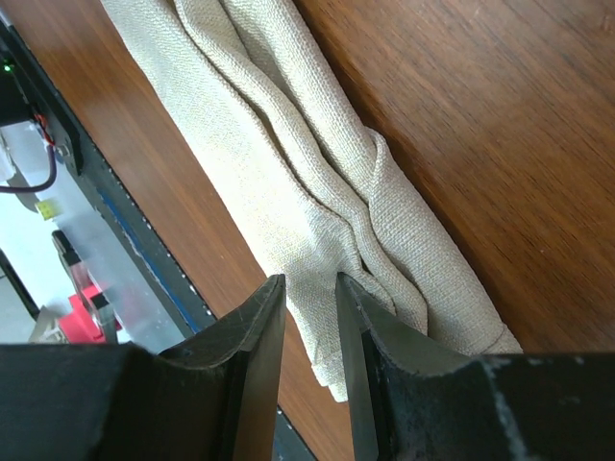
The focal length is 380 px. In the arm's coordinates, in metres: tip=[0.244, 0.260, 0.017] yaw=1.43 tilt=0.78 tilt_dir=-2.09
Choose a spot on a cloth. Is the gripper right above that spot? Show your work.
Cloth: pixel (310, 184)
Spot straight below the gripper: (311, 281)
Error right in the image ≈ 0.003 m
Error up in the image ≈ 0.045 m
Image right, in the arm's axes = (cos(yaw), sin(yaw)) = (cos(1.43), sin(1.43)) = (0.140, 0.990)
Image up, in the arm's axes = (-sin(yaw), cos(yaw)) = (-0.990, 0.140)
Move = error right × image right + error up × image up = 0.003 × (0.140, 0.990) + 0.045 × (-0.990, 0.140) = (-0.044, 0.009) m
Target = tip + move = (0.244, 0.260) + (-0.044, 0.009) = (0.200, 0.269) m
Length of the move = √((-0.044)² + 0.009²) = 0.045 m
Lined up (within 0.02 m)? 0.045 ≥ 0.02, so no
